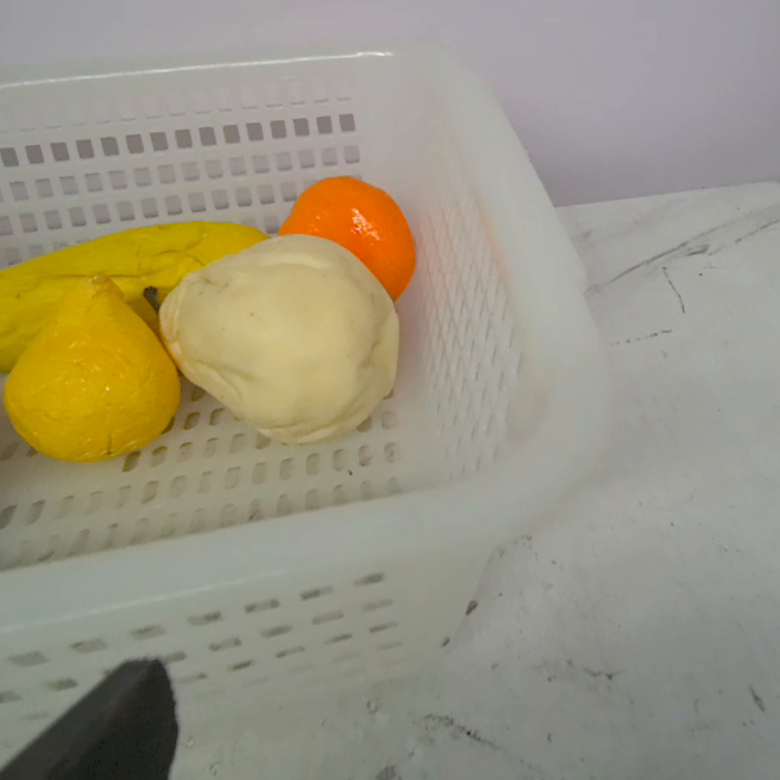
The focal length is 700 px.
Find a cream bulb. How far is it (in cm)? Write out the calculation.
Pixel: (283, 335)
Edge pixels: (216, 262), (369, 415)
Apparent size = sqrt((369 - 216)^2 + (415 - 262)^2) = 216 px
True size ≈ 7.0 cm
Depth = focal length * true size / apparent size = 700 * 7.0 / 216 = 22.7 cm
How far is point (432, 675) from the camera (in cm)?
20.0
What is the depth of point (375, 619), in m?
0.166
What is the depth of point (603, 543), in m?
0.232
